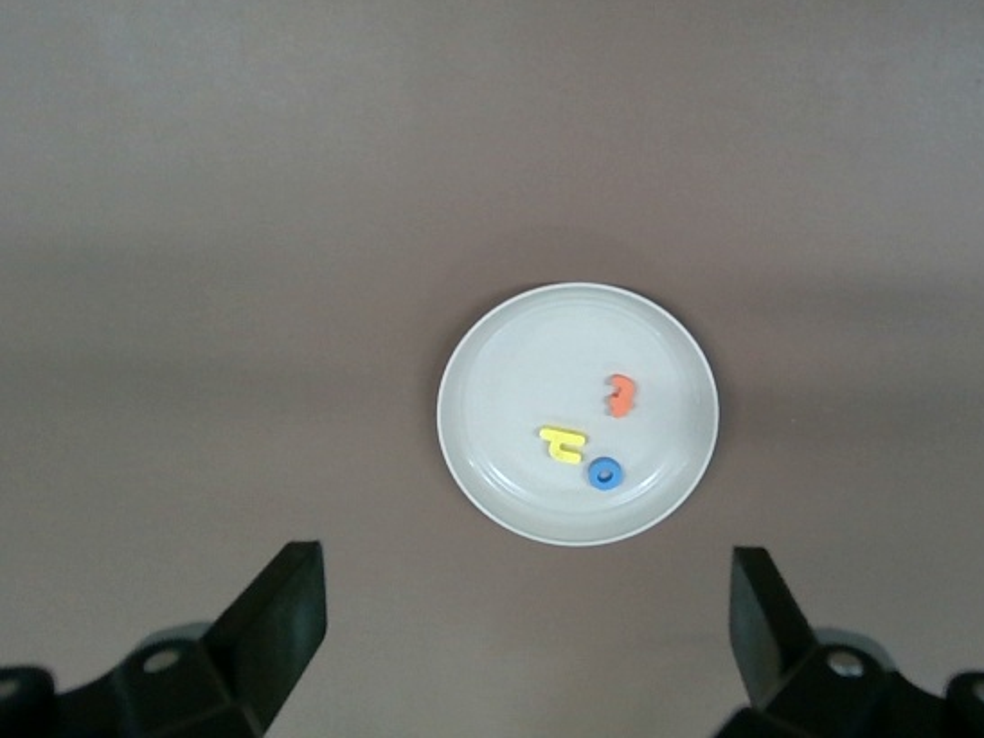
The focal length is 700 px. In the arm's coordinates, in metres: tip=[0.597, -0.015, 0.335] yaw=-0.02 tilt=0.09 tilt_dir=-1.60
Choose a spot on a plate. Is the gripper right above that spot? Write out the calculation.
Plate: at (578, 409)
Going straight down, the gripper lands at: (560, 299)
Offset right in the image: about 0.012 m
Offset up in the image: about -0.084 m
Image right, in the arm's axes = (cos(yaw), sin(yaw)) = (cos(-0.02), sin(-0.02)) = (1.000, -0.020)
Image up, in the arm's axes = (-sin(yaw), cos(yaw)) = (0.020, 1.000)
Move = offset right * image right + offset up * image up = 0.012 * (1.000, -0.020) + (-0.084) * (0.020, 1.000) = (0.010, -0.084) m
Target = tip + move = (0.597, -0.015) + (0.010, -0.084) = (0.607, -0.099) m
Length of the move = sqrt(0.010^2 + (-0.084)^2) = 0.085 m
Lined up (within 0.02 m)? 0.085 >= 0.02, so no
